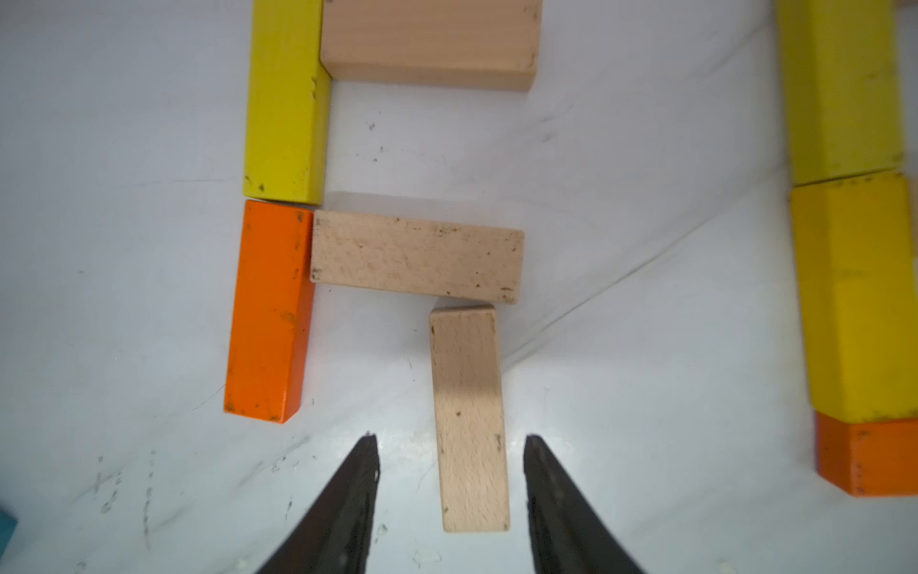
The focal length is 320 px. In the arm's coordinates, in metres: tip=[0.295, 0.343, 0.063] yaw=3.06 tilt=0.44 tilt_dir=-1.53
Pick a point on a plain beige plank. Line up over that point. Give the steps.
Plain beige plank: pixel (464, 329)
Spot straight below the gripper: (455, 409)
Gap right in the image ≈ 0.003 m
Gap up in the image ≈ 0.029 m
Image right, in the arm's axes = (cos(yaw), sin(yaw)) = (cos(3.06), sin(3.06)) = (-0.997, 0.082)
Image up, in the arm's axes = (-sin(yaw), cos(yaw)) = (-0.082, -0.997)
Move = gap right · image right + gap up · image up = 0.003 · (-0.997, 0.082) + 0.029 · (-0.082, -0.997) = (-0.005, -0.029) m
New position = tip + move = (0.295, 0.343) + (-0.005, -0.029) = (0.290, 0.314) m
Length of the move = √((-0.005)² + (-0.029)²) = 0.029 m
Lined up before the move (within 0.02 m)? 0.029 ≥ 0.02, so no
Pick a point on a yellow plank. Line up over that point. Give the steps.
Yellow plank: pixel (288, 76)
Spot straight below the gripper: (455, 409)
Gap right in the image ≈ -0.066 m
Gap up in the image ≈ 0.122 m
Image right, in the arm's axes = (cos(yaw), sin(yaw)) = (cos(3.06), sin(3.06)) = (-0.997, 0.082)
Image up, in the arm's axes = (-sin(yaw), cos(yaw)) = (-0.082, -0.997)
Move = gap right · image right + gap up · image up = -0.066 · (-0.997, 0.082) + 0.122 · (-0.082, -0.997) = (0.056, -0.127) m
New position = tip + move = (0.295, 0.343) + (0.056, -0.127) = (0.351, 0.216) m
Length of the move = √(0.056² + (-0.127)²) = 0.139 m
Lined up before the move (within 0.02 m)? 0.139 ≥ 0.02, so no
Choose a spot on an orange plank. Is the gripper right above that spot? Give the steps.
Orange plank: pixel (272, 309)
Spot straight below the gripper: (455, 409)
Gap right in the image ≈ -0.075 m
Gap up in the image ≈ 0.036 m
Image right, in the arm's axes = (cos(yaw), sin(yaw)) = (cos(3.06), sin(3.06)) = (-0.997, 0.082)
Image up, in the arm's axes = (-sin(yaw), cos(yaw)) = (-0.082, -0.997)
Move = gap right · image right + gap up · image up = -0.075 · (-0.997, 0.082) + 0.036 · (-0.082, -0.997) = (0.072, -0.042) m
New position = tip + move = (0.295, 0.343) + (0.072, -0.042) = (0.367, 0.301) m
Length of the move = √(0.072² + (-0.042)²) = 0.083 m
Lined up (within 0.02 m)? 0.083 ≥ 0.02, so no
